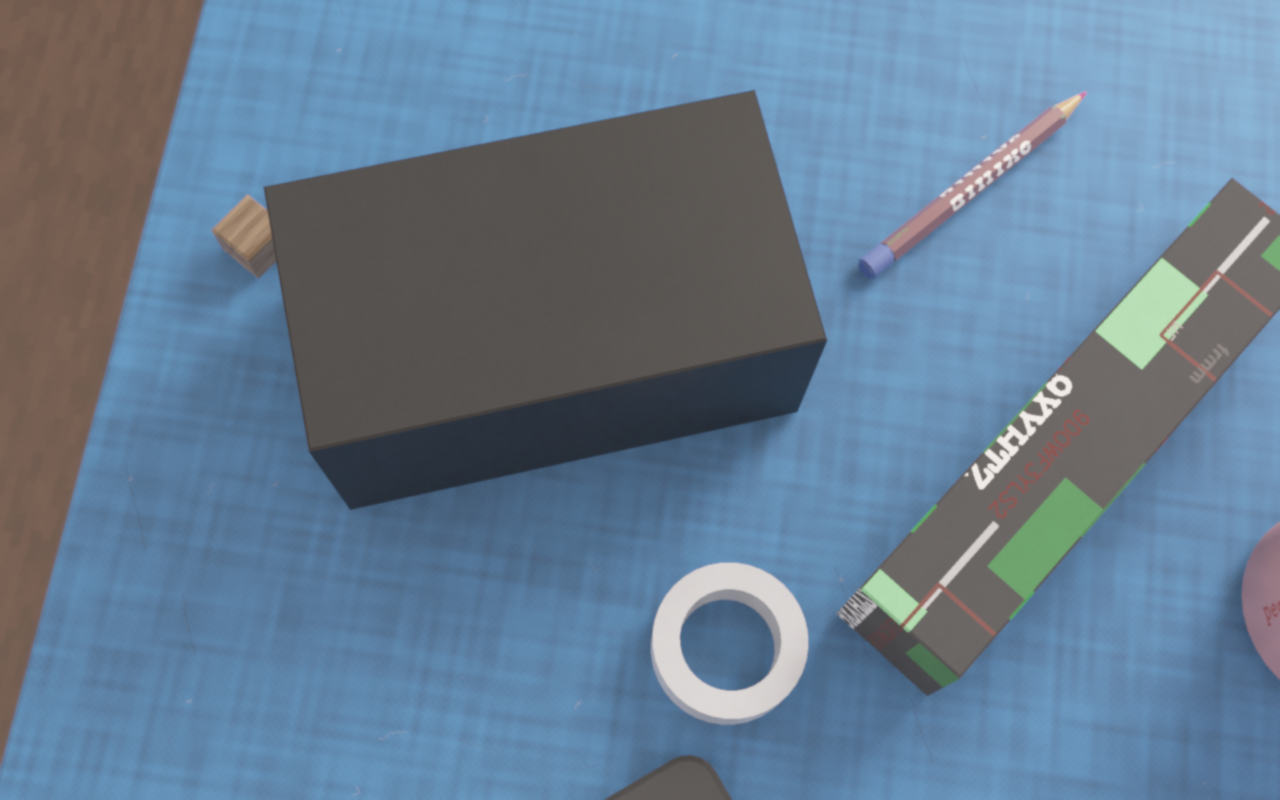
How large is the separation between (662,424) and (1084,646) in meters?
0.156

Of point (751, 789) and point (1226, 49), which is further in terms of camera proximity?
point (1226, 49)

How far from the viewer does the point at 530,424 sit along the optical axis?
1.459 ft

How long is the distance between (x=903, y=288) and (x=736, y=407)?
0.084 metres

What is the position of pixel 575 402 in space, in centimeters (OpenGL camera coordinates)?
(-1.9, -0.1, -43.4)

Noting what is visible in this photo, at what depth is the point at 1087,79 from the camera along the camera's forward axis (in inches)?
21.47

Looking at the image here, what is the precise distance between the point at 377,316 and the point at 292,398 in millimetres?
83

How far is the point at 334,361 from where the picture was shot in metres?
0.428

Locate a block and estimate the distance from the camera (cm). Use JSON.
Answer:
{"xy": [247, 236], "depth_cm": 49.9}

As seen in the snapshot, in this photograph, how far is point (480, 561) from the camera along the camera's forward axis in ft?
1.591

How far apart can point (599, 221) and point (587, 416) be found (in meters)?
0.060

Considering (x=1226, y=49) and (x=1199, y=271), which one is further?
(x=1226, y=49)

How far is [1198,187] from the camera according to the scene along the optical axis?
533 millimetres

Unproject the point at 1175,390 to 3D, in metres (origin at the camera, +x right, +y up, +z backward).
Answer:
(0.167, 0.003, -0.459)

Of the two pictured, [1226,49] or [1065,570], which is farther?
[1226,49]

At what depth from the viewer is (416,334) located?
431 mm

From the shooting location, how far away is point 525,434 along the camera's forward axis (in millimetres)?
453

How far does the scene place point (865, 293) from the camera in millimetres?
517
